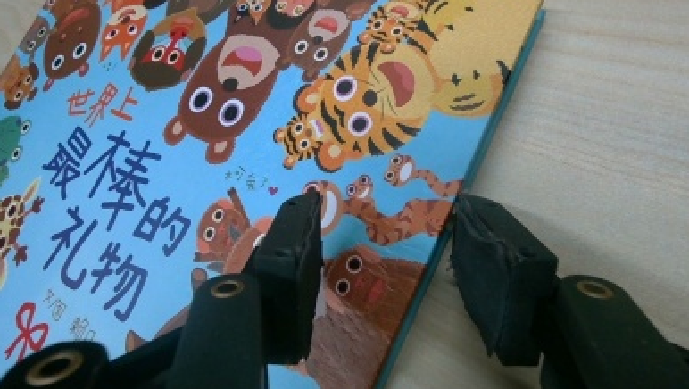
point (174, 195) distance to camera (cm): 14.3
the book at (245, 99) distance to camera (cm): 14.4
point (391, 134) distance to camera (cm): 11.6
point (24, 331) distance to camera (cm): 15.3
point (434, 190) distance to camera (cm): 10.6
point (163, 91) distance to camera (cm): 16.4
